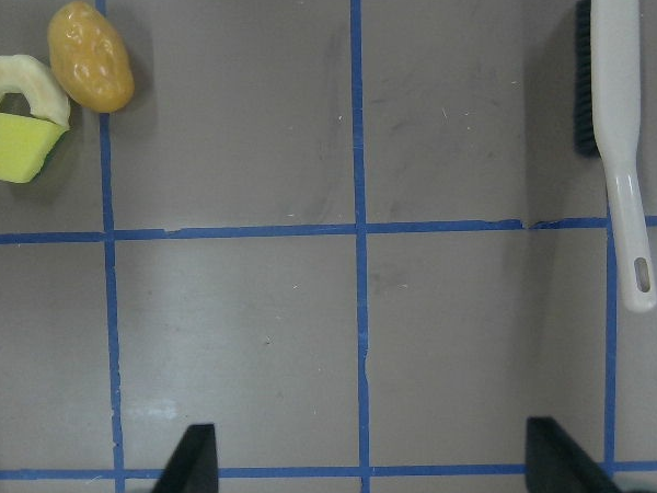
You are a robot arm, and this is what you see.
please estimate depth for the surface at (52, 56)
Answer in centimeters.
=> 45.5 cm
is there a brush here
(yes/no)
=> yes
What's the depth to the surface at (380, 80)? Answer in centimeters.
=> 47.6 cm
